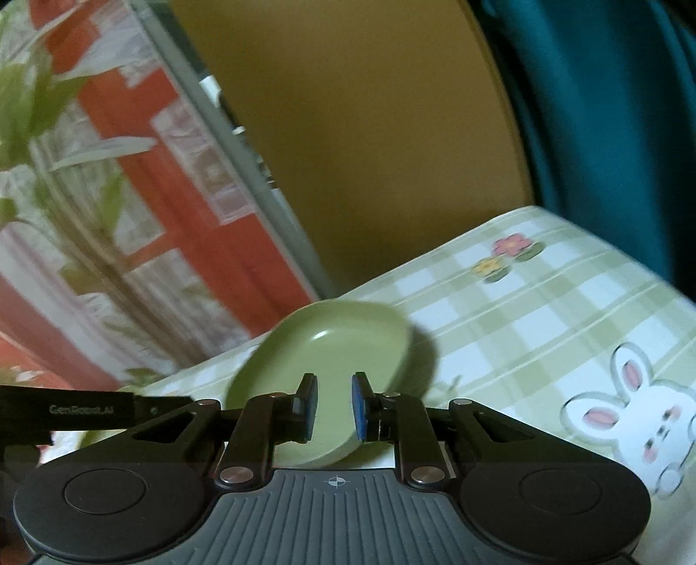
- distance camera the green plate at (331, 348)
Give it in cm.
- approximately 28.4 centimeters
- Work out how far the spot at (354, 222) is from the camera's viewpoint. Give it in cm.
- approximately 37.6 centimeters
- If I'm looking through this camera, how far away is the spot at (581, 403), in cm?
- approximately 14.1 centimeters
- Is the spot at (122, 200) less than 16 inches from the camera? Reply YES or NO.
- YES
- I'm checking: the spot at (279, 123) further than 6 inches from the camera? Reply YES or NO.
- YES
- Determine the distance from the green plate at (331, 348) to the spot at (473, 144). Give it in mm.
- approximately 270 millimeters
